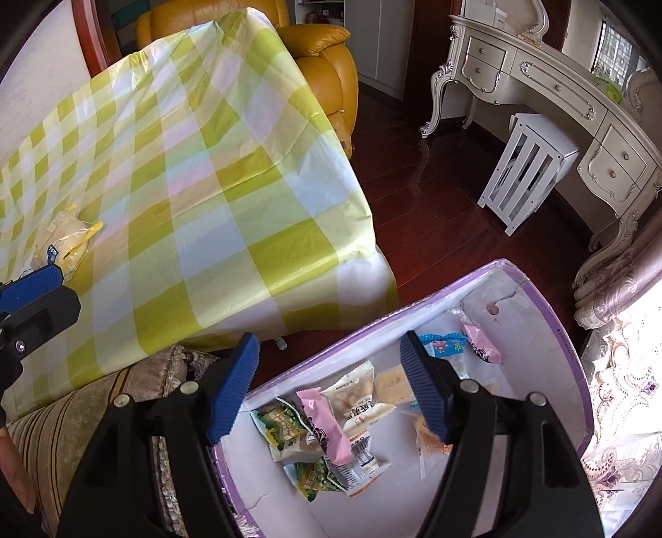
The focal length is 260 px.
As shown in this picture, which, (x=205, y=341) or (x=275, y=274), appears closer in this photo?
(x=275, y=274)

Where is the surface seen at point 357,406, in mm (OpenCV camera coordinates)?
(27, 131, 225)

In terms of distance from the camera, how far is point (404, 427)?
23.7cm

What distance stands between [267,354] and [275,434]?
530mm

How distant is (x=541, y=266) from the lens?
865 millimetres

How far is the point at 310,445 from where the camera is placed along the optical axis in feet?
0.710

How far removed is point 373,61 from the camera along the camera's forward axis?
146.4cm

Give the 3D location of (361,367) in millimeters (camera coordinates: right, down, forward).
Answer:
(34, 102, 261)

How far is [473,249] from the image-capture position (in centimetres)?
91.3

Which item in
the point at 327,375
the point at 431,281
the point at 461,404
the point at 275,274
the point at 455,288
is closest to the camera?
the point at 461,404

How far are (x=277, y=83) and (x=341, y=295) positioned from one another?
22.1 cm

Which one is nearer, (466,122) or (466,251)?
(466,251)

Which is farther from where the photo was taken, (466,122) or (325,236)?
(466,122)

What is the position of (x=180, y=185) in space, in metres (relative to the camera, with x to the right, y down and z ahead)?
(-0.161, -0.094, 0.229)

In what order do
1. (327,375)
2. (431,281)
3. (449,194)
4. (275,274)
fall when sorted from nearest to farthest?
(275,274)
(327,375)
(431,281)
(449,194)

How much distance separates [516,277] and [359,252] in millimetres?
164

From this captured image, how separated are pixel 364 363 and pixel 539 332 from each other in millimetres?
199

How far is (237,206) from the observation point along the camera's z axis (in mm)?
209

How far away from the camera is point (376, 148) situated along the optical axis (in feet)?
4.006

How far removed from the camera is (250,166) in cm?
23.1

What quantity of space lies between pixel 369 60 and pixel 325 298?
2.147 meters

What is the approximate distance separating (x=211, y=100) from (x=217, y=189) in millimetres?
171

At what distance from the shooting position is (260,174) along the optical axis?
227 millimetres
